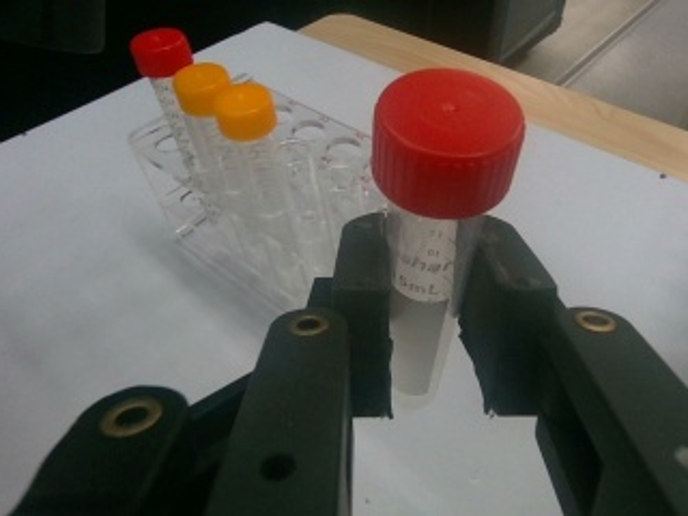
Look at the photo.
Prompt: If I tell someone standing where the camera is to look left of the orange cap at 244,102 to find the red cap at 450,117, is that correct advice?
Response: no

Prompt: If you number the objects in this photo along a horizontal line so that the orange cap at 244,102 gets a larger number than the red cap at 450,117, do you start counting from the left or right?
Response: right

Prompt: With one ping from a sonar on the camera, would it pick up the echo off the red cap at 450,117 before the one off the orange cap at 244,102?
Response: yes

